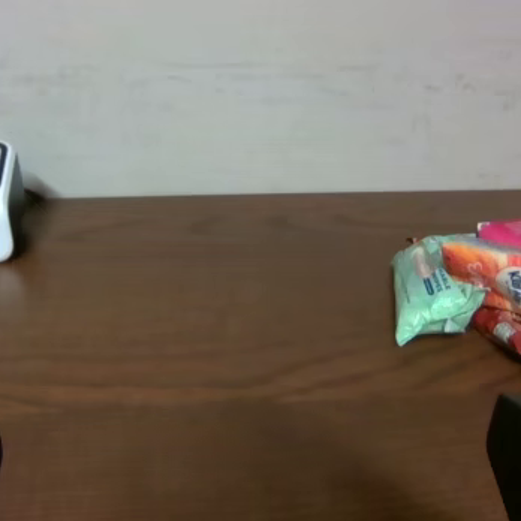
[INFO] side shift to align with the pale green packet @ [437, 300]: Right: 15.3 centimeters.
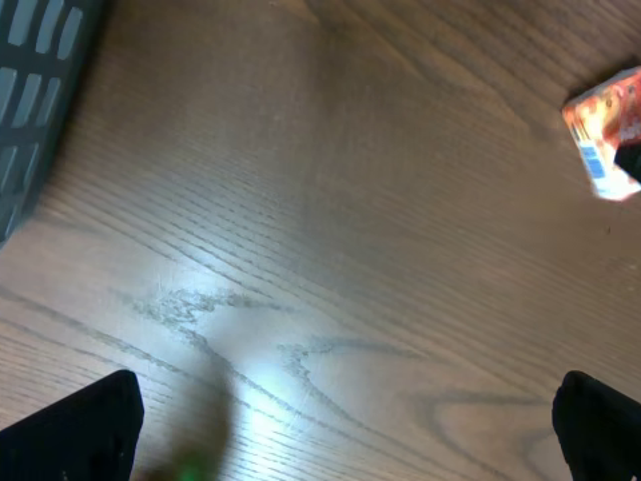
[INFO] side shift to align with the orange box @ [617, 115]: Right: 17.5 centimeters.
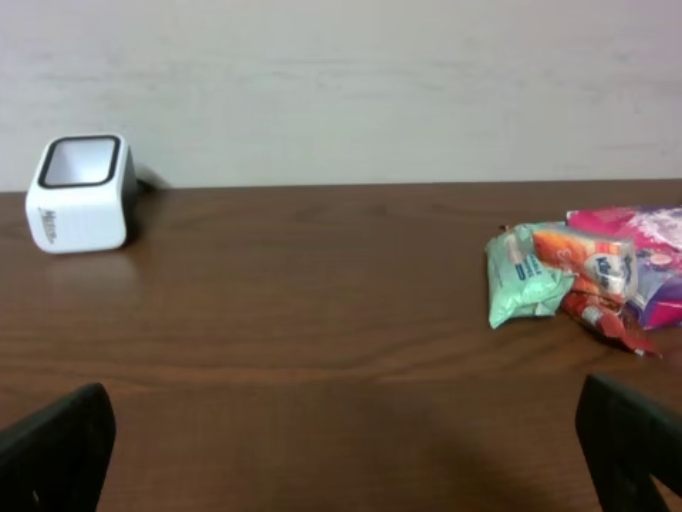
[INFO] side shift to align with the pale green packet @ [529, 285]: Right: 15.3 centimeters.
